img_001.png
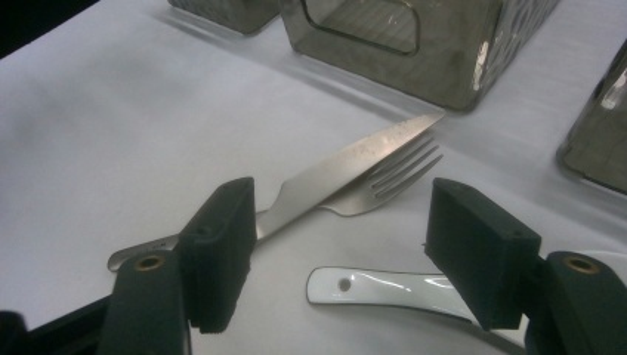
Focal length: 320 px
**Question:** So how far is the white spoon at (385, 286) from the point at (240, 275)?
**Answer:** I'd say 7.9 cm.

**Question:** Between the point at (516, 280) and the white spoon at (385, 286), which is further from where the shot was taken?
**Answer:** I think the white spoon at (385, 286).

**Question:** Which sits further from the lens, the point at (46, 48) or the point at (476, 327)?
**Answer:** The point at (46, 48) is deeper.

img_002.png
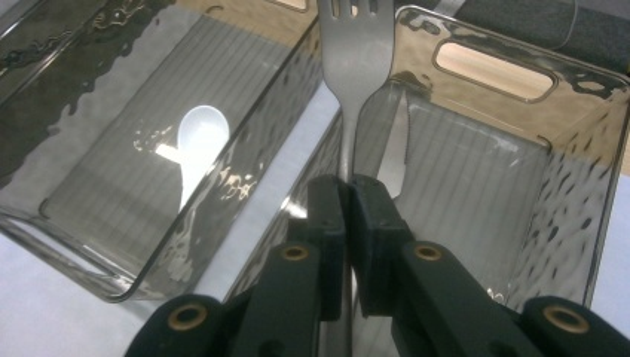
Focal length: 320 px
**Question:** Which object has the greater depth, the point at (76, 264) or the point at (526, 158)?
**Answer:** The more distant is the point at (526, 158).

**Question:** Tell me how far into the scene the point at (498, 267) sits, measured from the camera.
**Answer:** It's roughly 23.0 cm from the lens.

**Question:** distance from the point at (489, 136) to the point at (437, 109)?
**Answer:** About 4.8 cm.

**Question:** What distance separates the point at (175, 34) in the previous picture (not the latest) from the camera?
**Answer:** Depth: 32.0 cm.

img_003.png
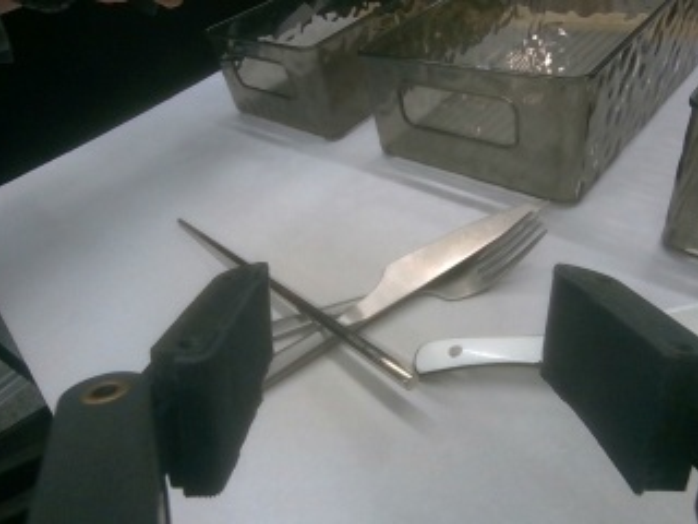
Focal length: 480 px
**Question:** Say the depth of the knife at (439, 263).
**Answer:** 24.9 cm, roughly.

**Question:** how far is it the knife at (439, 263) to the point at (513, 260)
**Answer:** The distance is about 3.8 cm.

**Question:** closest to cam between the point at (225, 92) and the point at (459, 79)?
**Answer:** The point at (459, 79), I think.

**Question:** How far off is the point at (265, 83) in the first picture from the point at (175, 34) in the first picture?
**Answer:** approx 14.5 cm

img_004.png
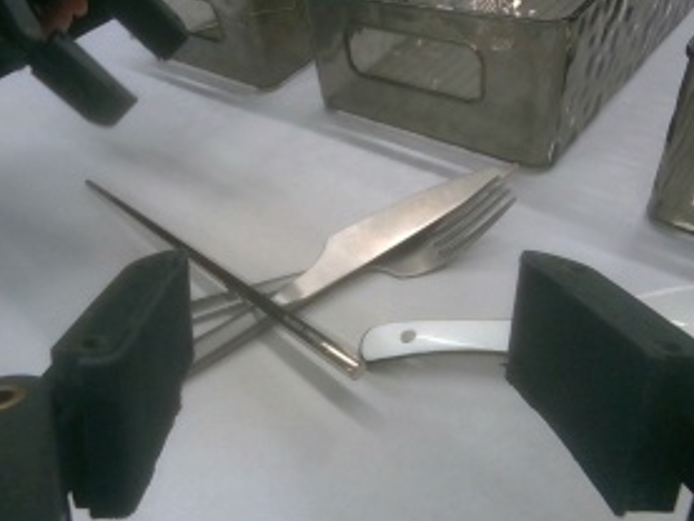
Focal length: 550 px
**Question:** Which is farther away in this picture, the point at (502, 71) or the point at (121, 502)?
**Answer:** I'd go with the point at (502, 71).

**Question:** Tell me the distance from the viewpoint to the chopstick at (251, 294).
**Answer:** 24.4 cm or so.

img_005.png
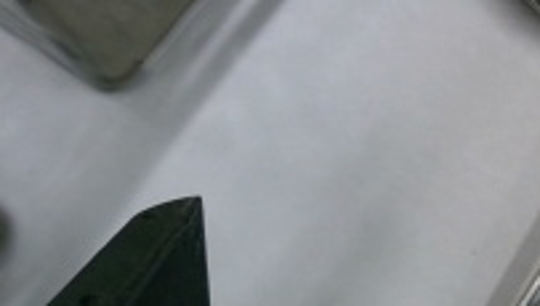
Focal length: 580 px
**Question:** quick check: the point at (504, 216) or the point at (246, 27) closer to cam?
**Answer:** The point at (504, 216), I think.

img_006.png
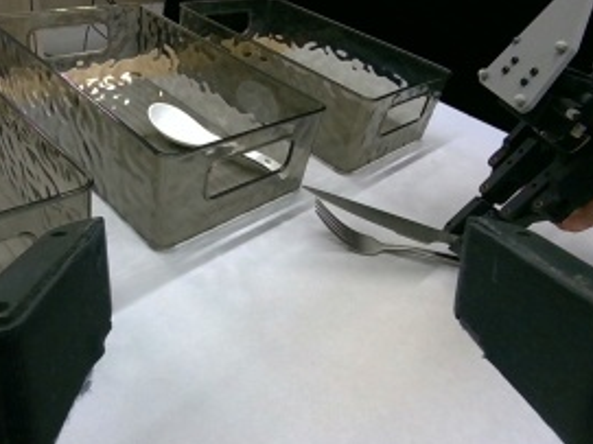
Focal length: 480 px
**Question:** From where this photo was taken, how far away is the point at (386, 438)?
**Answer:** Roughly 24.9 cm from the viewpoint.

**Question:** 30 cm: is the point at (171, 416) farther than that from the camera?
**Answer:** no

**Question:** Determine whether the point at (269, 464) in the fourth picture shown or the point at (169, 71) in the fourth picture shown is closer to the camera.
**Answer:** The point at (269, 464) in the fourth picture shown, it seems.

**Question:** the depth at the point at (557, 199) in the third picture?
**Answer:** Around 26.6 cm.

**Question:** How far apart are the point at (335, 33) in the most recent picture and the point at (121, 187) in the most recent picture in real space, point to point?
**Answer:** Straight line: 36.6 cm.

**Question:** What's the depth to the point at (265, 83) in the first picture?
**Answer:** The camera is 24.6 cm from the point at (265, 83) in the first picture.

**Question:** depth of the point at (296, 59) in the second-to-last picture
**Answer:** The depth is 19.3 cm.

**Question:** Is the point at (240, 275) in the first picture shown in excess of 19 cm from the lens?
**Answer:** no

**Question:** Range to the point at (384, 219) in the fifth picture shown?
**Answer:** The camera is 17.3 cm from the point at (384, 219) in the fifth picture shown.

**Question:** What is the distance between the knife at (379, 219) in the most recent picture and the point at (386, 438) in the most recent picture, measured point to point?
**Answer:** The distance is about 17.3 cm.

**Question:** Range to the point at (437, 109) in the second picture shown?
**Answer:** About 27.9 cm.

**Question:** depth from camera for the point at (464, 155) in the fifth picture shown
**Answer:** Maybe 17.7 cm.

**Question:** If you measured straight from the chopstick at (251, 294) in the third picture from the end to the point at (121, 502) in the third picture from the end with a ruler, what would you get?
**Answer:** ~17.4 cm

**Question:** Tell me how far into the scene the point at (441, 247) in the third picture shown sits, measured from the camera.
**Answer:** Around 25.4 cm.

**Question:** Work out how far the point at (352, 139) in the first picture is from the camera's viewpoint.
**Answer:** Close to 19.7 cm.

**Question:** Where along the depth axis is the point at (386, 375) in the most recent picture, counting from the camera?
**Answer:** Roughly 28.0 cm.

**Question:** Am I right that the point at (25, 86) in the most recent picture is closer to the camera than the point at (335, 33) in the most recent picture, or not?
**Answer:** yes

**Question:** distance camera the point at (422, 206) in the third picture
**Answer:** The point at (422, 206) in the third picture sits about 29.9 cm away.

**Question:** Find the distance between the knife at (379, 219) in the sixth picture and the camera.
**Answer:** It's 38.0 cm away.

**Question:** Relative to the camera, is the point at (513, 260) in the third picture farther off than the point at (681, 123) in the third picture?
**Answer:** no

